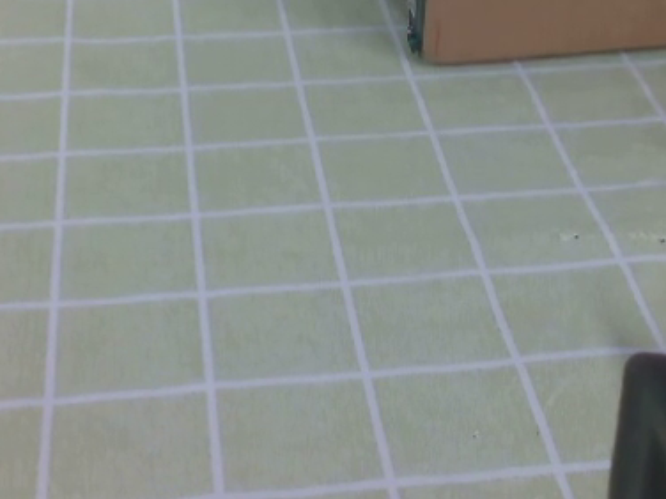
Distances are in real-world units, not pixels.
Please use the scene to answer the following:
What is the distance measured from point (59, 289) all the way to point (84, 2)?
18.7cm

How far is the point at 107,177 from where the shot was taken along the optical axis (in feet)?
1.33

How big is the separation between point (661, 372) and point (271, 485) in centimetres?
21.6

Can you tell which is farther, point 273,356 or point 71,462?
point 273,356

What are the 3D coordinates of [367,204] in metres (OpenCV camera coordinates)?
(0.013, -0.017, 0.399)

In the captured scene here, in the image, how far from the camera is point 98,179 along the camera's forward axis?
40.4 centimetres

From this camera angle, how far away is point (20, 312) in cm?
35.3

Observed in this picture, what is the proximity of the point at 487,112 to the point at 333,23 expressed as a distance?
0.09 meters

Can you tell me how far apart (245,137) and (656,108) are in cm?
17.1

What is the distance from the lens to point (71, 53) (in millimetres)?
465

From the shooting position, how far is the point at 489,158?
16.62 inches

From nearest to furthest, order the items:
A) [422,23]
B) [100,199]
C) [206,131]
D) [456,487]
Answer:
[456,487] < [100,199] < [206,131] < [422,23]

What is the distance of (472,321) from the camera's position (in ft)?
1.17

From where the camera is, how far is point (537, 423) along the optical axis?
32.8 cm

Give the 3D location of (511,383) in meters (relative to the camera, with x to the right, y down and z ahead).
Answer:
(0.055, 0.042, 0.339)

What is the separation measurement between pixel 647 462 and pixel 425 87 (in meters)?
0.38

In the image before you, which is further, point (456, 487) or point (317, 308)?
point (317, 308)

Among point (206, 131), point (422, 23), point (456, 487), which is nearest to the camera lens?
point (456, 487)

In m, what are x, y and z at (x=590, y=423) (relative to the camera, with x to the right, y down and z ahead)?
(0.077, 0.052, 0.329)

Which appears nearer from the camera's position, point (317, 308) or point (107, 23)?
point (317, 308)

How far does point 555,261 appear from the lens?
1.248 feet

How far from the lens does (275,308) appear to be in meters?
0.36

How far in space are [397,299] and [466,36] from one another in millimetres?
152
